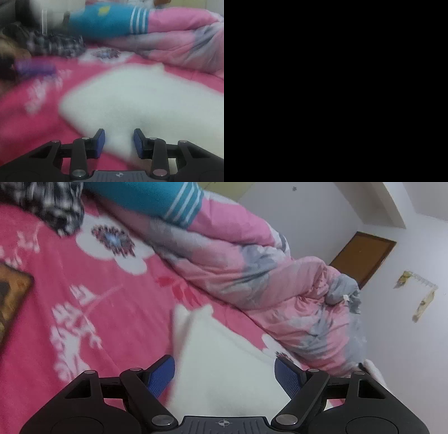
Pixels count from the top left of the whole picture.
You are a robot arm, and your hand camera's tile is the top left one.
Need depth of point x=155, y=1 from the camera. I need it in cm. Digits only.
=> 82.8
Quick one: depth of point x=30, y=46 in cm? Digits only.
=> 47.8
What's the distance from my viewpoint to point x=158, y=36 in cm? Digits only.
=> 50.5
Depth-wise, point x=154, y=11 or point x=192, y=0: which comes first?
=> point x=154, y=11
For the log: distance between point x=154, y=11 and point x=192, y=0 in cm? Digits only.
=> 169.1
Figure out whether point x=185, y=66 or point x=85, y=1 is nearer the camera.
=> point x=185, y=66
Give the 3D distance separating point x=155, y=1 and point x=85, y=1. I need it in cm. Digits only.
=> 63.6
